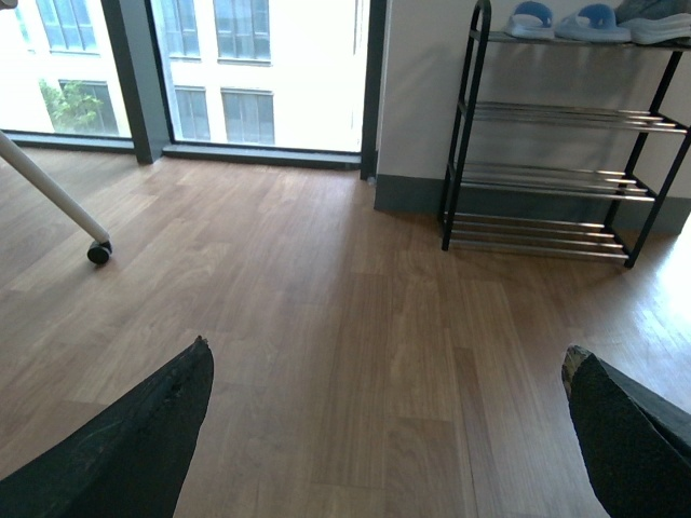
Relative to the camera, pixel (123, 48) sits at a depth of 1509 millimeters.
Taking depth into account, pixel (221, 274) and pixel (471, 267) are 613 millimeters apart.
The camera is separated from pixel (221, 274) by 1024 millimeters.
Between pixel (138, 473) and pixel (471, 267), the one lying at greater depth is pixel (471, 267).
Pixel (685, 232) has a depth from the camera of 1279 millimeters.
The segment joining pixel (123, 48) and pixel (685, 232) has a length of 1937 millimeters.
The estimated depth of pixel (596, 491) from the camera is 86 millimeters.
